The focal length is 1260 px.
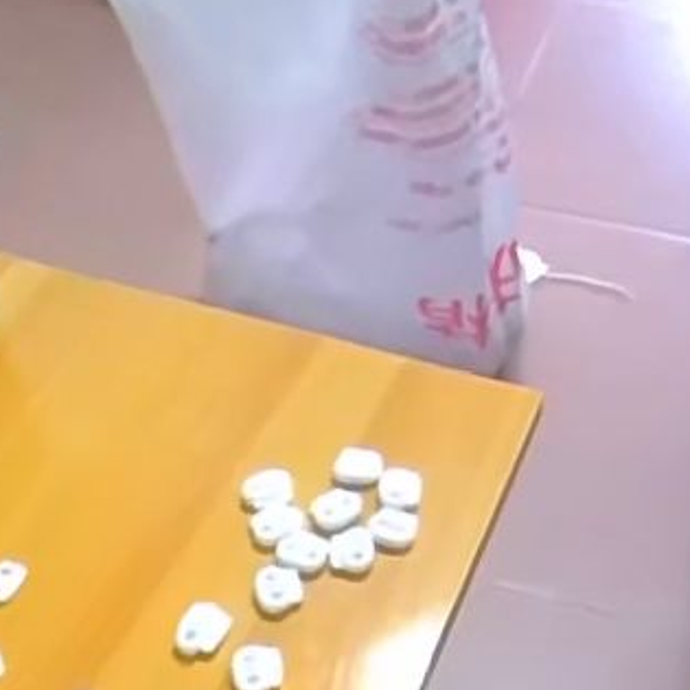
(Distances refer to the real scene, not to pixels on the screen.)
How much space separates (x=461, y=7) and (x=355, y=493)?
1.911ft

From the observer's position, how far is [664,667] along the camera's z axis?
1125mm

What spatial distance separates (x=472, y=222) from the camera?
1.113 meters

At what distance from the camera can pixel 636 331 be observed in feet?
4.892

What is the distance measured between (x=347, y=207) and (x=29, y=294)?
47.8 centimetres

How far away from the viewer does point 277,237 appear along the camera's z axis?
1216 millimetres

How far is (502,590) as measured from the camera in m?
1.141

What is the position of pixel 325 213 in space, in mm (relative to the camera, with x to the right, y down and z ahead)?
(-15, -117, 1145)

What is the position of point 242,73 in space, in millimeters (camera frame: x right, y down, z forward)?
(-93, -257, 1238)

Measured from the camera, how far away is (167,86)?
1.279m

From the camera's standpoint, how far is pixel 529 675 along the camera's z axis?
112.0cm

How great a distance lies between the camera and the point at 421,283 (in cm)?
117.3

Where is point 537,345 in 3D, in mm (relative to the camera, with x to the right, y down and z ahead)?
(230, 0, 1483)

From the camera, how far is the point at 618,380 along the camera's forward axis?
4.869 ft
